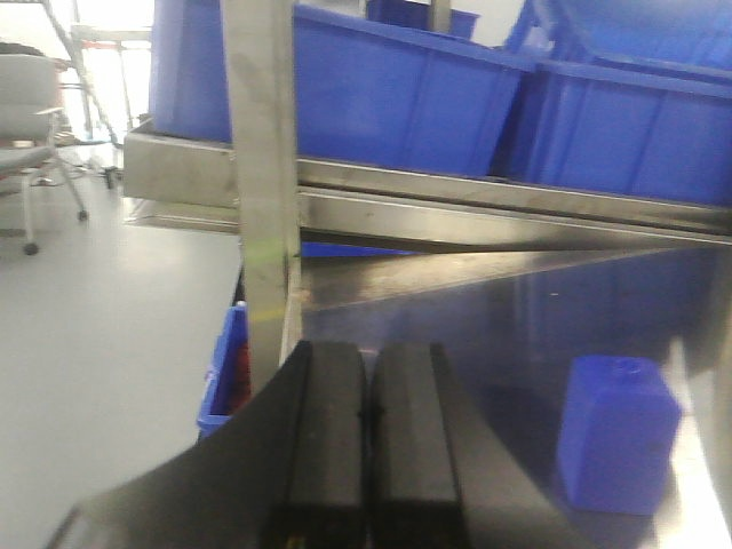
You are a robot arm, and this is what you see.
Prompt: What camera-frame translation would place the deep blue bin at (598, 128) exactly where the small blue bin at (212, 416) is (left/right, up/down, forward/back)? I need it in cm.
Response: left by 52.5 centimetres, down by 41.7 centimetres, forward by 22.2 centimetres

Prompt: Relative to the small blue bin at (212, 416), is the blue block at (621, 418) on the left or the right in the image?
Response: right

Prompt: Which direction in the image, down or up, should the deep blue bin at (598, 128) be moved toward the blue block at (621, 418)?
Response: down

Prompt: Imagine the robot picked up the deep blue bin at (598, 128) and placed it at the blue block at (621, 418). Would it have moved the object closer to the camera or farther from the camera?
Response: closer

